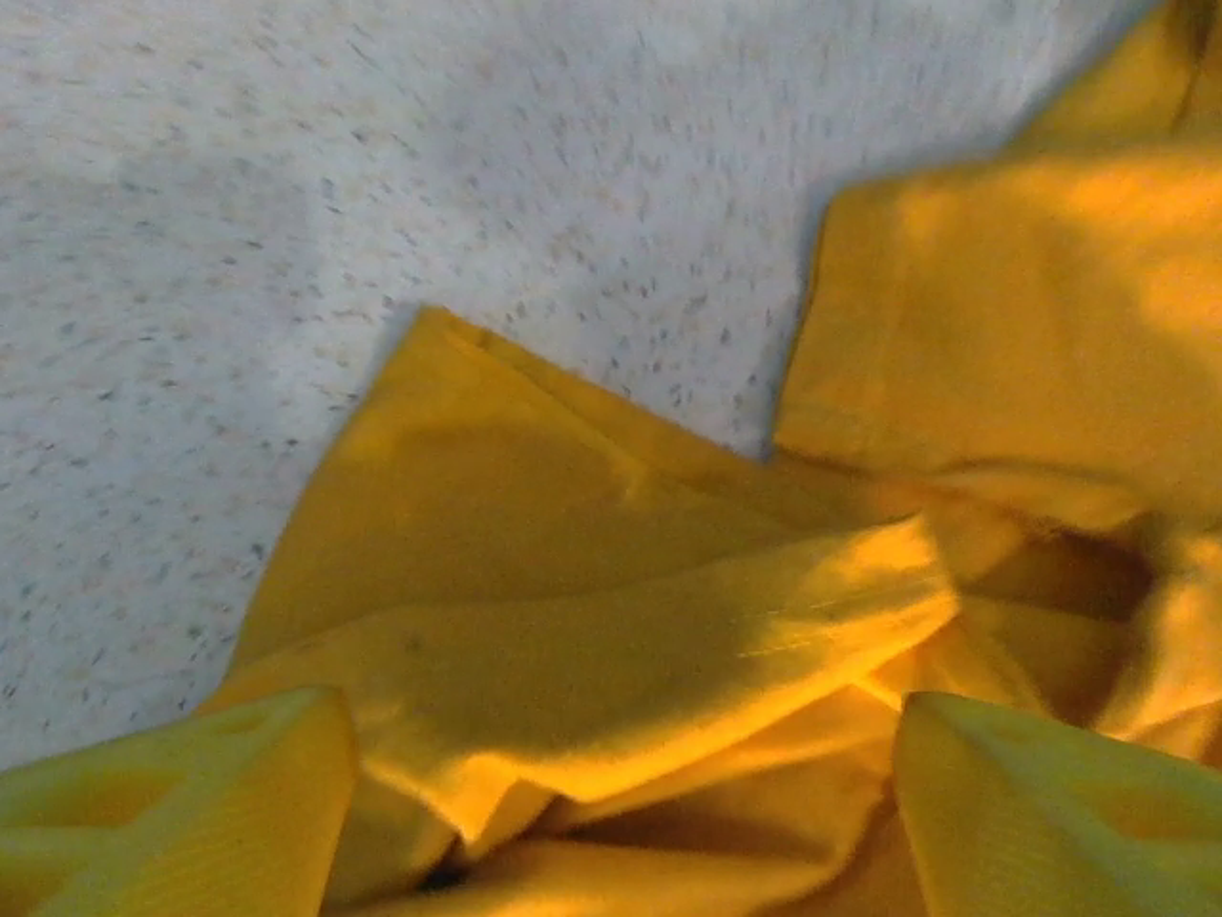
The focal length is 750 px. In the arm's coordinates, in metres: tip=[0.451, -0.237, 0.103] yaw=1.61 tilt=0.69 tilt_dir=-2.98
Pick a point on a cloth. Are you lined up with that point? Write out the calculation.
Cloth: at (625, 650)
Where the gripper would land if lowered straight down: (647, 693)
Offset right in the picture ≈ -0.005 m
Offset up in the picture ≈ 0.008 m
Picture right, in the arm's axes = (cos(yaw), sin(yaw)) = (cos(1.61), sin(1.61)) = (-0.039, 0.999)
Picture up, in the arm's axes = (-sin(yaw), cos(yaw)) = (-0.999, -0.039)
Move = offset right × picture right + offset up × picture up = -0.005 × (-0.039, 0.999) + 0.008 × (-0.999, -0.039) = (-0.008, -0.005) m
Goal = tip + move = (0.451, -0.237) + (-0.008, -0.005) = (0.443, -0.242) m
Length of the move = √((-0.008)² + (-0.005)²) = 0.009 m
Lined up (within 0.02 m)? 0.009 < 0.02, so yes
